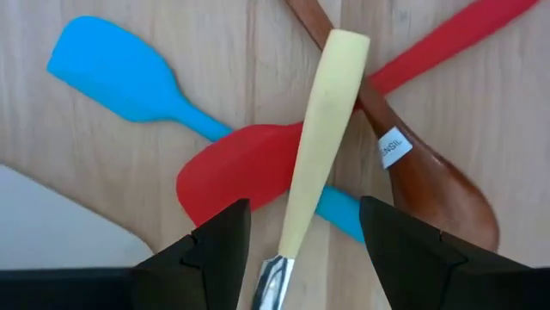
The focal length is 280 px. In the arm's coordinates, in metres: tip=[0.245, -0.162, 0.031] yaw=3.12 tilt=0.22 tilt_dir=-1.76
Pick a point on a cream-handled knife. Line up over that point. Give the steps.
Cream-handled knife: at (320, 141)
Where the gripper would land: (301, 203)
Offset right in the picture ~ 0.006 m
Offset up in the picture ~ 0.026 m
Picture right, in the arm's axes = (cos(yaw), sin(yaw)) = (cos(3.12), sin(3.12)) = (-1.000, 0.022)
Picture up, in the arm's axes = (-sin(yaw), cos(yaw)) = (-0.022, -1.000)
Move = offset right * picture right + offset up * picture up = 0.006 * (-1.000, 0.022) + 0.026 * (-0.022, -1.000) = (-0.007, -0.026) m
Goal = tip + move = (0.245, -0.162) + (-0.007, -0.026) = (0.238, -0.188) m
Length of the move = sqrt((-0.007)**2 + (-0.026)**2) = 0.027 m
Lined up already (within 0.02 m)? 0.027 >= 0.02, so no
